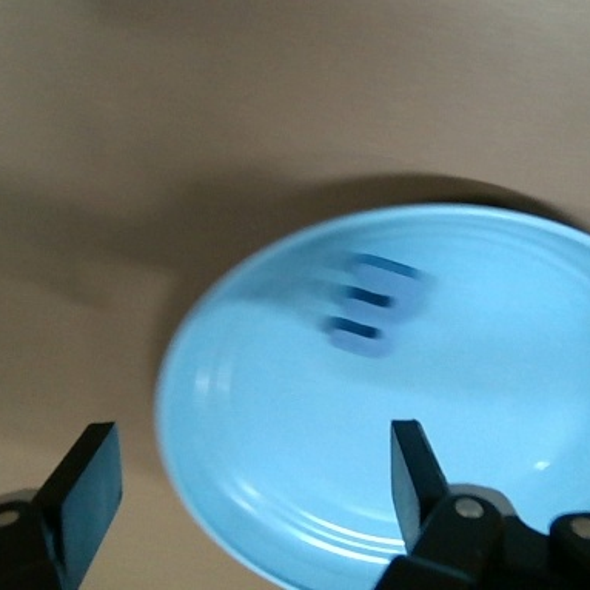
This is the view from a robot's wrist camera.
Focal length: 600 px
<question>What lateral offset separates the blue plate @ <559, 378> from the gripper's fingertips, in cm? Number only. Positive means right.</question>
<answer>+11.0</answer>
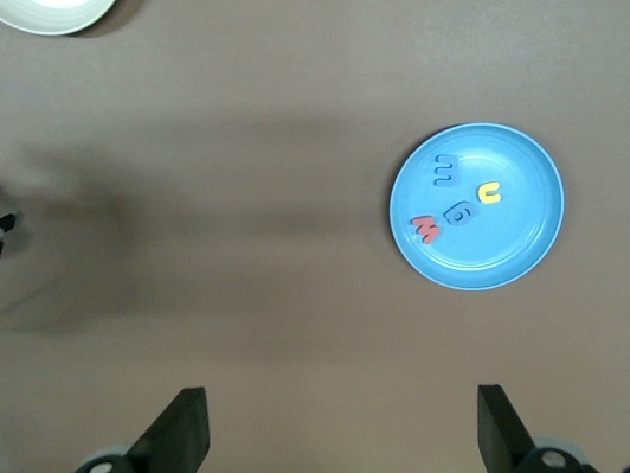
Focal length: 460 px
<question>What lateral offset separates the blue plate @ <479, 195> from the gripper's fingertips, in cm? Number only. Positive means right.</question>
<answer>+13.6</answer>
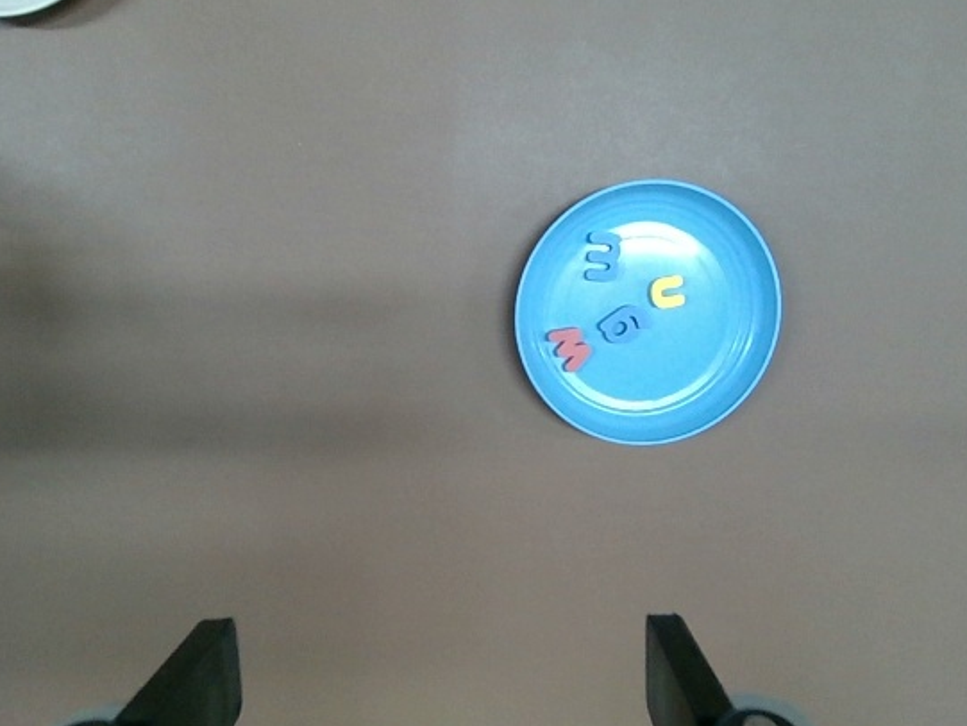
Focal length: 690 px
<question>What lateral offset separates the blue plate @ <647, 310> from the gripper's fingertips, in cm? Number only. Use signs: + is right.</question>
<answer>+13.5</answer>
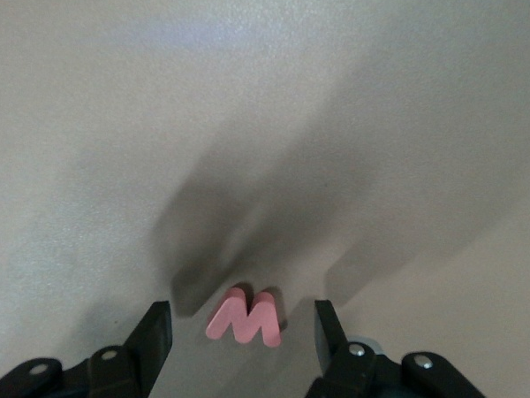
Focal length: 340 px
<question>What lateral offset separates the pink-red zigzag letter @ <230, 310> from the gripper's fingertips, in cm? Number only. Count right as positive.</question>
<answer>-0.5</answer>
